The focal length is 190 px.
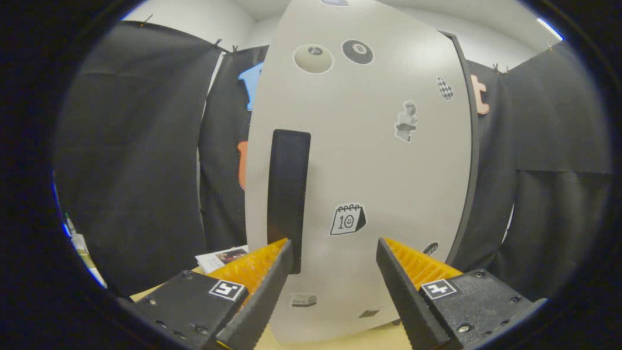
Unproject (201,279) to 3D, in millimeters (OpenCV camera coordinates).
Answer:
(-62, 66, 74)

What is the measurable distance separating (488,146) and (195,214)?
168.0cm

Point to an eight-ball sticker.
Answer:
(357,51)

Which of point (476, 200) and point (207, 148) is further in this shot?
point (207, 148)

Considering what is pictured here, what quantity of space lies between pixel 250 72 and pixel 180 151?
0.630 metres

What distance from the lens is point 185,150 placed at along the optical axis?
85.3 centimetres

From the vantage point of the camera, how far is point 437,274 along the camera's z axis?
0.077 meters

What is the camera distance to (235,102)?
91.4cm

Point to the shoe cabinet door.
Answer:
(359, 147)

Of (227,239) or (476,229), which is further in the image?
(227,239)

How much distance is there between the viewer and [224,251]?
2.245 ft

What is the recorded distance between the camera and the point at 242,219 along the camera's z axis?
0.934 metres

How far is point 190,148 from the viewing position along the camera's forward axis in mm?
885

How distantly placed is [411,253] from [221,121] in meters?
1.084

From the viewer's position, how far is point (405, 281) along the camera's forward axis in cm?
8.2

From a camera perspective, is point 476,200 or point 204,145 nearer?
point 476,200

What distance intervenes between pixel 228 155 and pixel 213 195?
0.286 metres

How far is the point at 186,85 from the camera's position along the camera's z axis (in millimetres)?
742

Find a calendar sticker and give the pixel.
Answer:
(348, 219)

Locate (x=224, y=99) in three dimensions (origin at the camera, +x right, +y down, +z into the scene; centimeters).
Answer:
(-51.8, -49.2, 92.6)

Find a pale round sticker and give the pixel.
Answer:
(313, 58)
